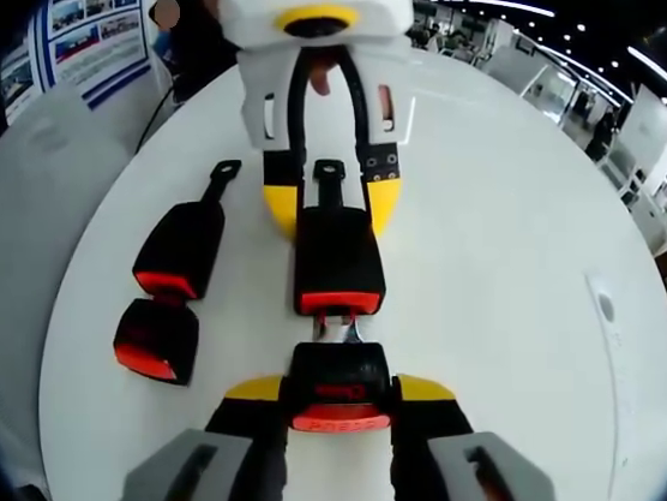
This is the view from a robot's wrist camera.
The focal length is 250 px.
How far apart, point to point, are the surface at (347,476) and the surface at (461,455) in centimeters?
8.8 cm
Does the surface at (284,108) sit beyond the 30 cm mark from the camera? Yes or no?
no
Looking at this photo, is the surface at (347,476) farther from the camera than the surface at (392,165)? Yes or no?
no
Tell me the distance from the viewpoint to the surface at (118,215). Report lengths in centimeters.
Roughly 19.6 cm from the viewpoint.
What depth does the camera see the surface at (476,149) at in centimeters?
30.5 cm or so.
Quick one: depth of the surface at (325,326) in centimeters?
14.2 cm, roughly.
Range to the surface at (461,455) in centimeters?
About 4.5 cm from the camera.
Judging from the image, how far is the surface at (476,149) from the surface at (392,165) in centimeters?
Roughly 25.4 cm.
